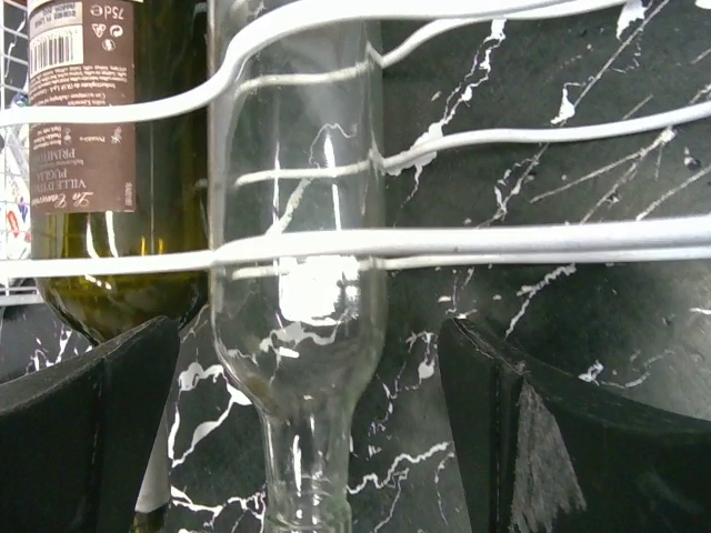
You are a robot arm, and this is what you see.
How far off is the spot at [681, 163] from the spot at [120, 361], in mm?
166 mm.

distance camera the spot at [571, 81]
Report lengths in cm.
16.4 cm.

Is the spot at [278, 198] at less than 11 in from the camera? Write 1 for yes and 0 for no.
1

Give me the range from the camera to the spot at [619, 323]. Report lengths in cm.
15.6 cm.

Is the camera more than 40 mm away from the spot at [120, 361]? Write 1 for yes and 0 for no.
1

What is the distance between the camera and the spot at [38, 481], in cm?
7.4 cm.

